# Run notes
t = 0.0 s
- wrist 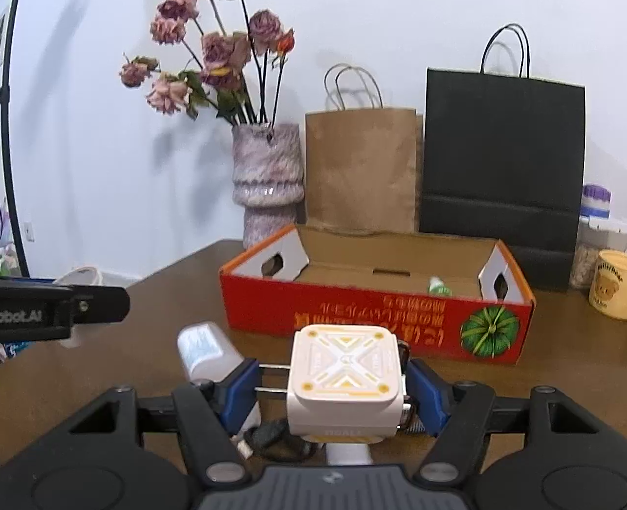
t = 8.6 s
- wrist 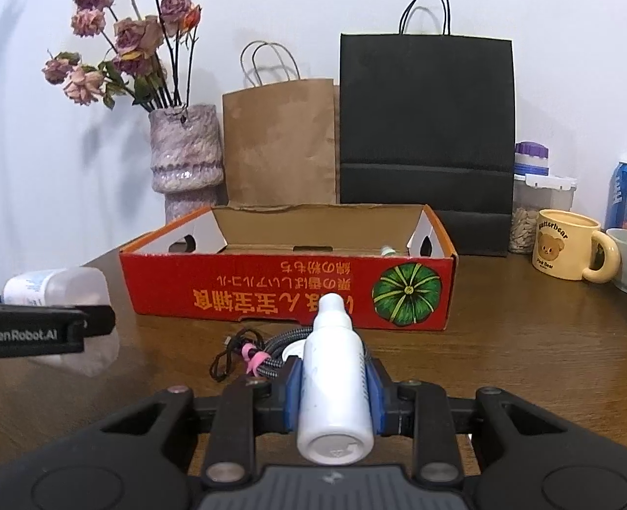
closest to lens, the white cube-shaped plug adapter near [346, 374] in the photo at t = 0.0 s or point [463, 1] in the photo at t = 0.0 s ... white cube-shaped plug adapter near [346, 374] in the photo at t = 0.0 s
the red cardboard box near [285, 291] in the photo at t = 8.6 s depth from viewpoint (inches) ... 13
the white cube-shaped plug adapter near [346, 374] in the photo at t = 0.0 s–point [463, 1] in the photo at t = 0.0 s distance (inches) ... 27
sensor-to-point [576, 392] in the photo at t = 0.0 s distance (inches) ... 10
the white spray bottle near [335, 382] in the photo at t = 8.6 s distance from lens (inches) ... 4
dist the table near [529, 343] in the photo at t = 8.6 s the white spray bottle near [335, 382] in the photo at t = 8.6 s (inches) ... 10
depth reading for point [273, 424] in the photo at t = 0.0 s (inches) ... 10
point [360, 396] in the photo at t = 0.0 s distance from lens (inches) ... 4
